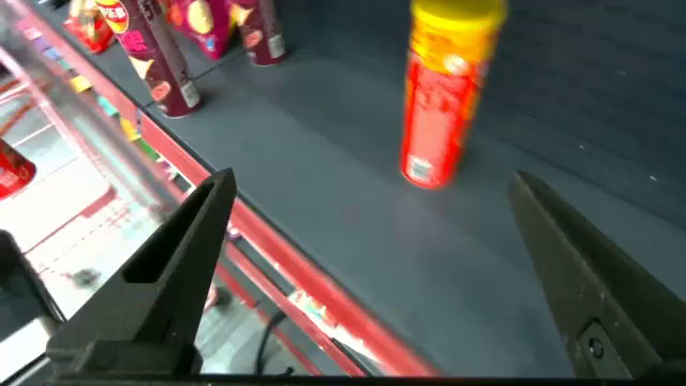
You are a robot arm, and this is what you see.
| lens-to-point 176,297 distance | 0.079 metres |
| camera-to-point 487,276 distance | 0.355 metres |
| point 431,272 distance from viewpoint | 0.360 metres |
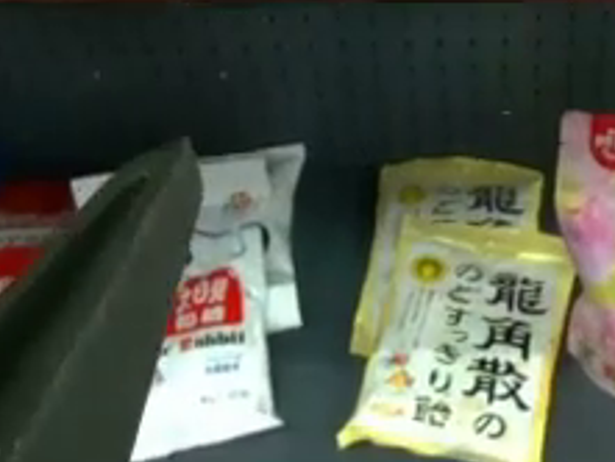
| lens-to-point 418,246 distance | 0.668 metres |
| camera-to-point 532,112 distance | 0.716 metres |
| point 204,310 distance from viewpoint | 0.649 metres |
